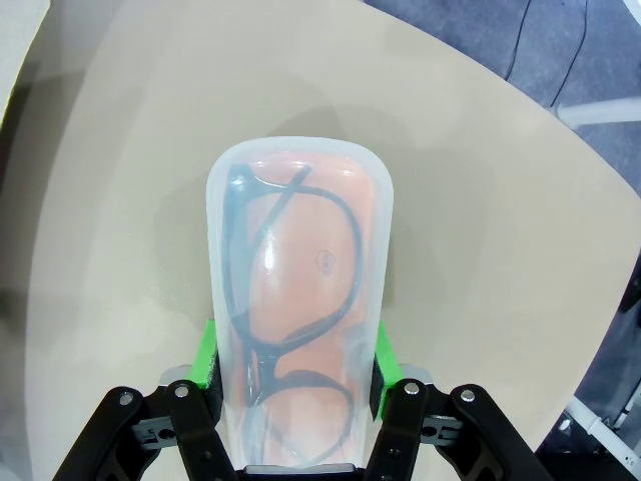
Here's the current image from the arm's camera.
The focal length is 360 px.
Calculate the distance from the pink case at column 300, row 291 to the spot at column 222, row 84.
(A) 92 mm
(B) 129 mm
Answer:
(A) 92 mm
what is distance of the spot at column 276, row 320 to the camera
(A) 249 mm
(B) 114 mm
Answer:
(B) 114 mm
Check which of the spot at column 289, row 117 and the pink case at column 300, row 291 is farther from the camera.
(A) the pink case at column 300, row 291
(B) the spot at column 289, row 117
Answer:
(B) the spot at column 289, row 117
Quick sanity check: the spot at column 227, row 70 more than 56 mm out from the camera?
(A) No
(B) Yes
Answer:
(B) Yes
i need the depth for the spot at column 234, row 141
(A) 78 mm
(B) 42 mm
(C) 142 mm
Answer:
(C) 142 mm
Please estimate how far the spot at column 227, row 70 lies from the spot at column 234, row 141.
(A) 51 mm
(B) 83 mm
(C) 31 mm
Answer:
(C) 31 mm
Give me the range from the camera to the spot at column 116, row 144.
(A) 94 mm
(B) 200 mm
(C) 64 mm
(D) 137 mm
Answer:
(D) 137 mm
